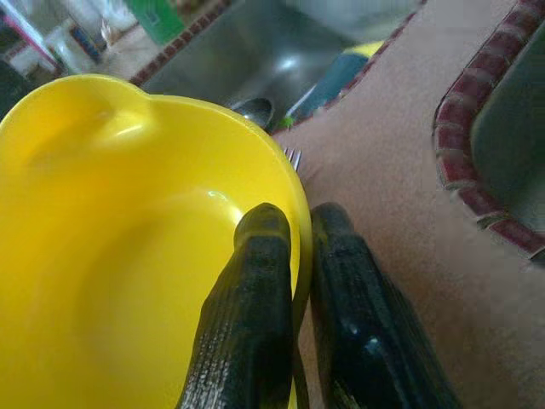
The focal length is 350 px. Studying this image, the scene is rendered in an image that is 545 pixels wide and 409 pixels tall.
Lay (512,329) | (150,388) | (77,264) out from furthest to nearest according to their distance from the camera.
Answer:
(77,264), (150,388), (512,329)

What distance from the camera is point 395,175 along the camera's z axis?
16.6cm

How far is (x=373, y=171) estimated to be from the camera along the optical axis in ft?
0.576

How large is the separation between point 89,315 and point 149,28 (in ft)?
1.833

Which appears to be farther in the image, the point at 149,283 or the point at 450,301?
the point at 149,283

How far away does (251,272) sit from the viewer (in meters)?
0.066

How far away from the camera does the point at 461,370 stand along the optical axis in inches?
4.20

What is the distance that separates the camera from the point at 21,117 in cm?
12.4

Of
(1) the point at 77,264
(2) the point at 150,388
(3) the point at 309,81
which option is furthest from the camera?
(3) the point at 309,81

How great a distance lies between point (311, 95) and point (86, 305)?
0.374 m

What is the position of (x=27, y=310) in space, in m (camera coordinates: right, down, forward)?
(-0.099, 0.045, 0.138)

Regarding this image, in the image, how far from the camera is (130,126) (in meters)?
0.137

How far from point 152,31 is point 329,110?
1.541 ft

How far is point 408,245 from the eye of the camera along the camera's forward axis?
140 millimetres

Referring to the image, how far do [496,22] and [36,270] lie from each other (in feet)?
0.918

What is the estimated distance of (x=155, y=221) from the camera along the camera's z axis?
0.500 feet

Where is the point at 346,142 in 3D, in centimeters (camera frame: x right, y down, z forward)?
(4.4, -3.3, 20.1)

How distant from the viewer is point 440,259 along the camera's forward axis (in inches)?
5.12

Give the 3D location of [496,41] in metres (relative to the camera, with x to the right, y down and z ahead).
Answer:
(0.130, -0.091, 0.197)

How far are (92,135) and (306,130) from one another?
0.440 ft

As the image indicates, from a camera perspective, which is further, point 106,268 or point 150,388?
point 106,268

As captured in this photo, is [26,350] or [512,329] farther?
[26,350]

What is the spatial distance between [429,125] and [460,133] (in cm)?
1.5
